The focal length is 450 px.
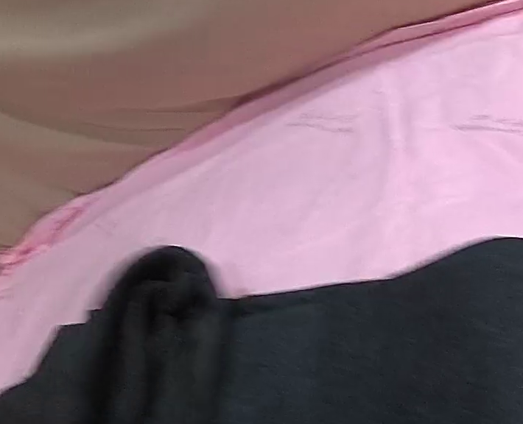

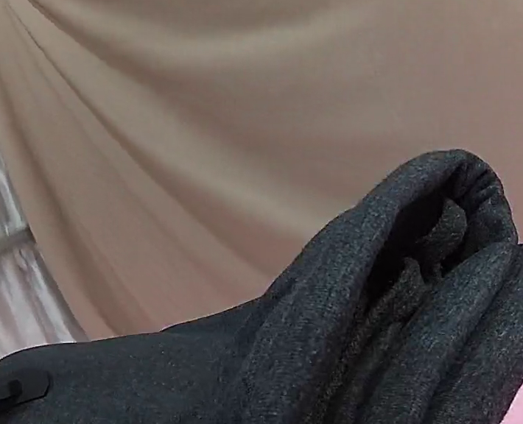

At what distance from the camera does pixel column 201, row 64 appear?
54.9 centimetres.
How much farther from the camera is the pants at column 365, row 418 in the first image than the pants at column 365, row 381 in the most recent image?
8.6 centimetres.
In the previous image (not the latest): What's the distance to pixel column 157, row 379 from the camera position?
24.6 centimetres.
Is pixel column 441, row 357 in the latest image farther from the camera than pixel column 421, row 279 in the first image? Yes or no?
No.
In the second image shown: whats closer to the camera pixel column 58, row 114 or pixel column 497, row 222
Pixel column 497, row 222.
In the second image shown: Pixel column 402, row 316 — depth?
9.1 centimetres.
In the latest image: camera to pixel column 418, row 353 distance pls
7.9 centimetres.
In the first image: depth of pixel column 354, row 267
26.2 centimetres.
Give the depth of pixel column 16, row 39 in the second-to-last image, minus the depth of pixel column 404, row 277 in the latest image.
37.1 centimetres.
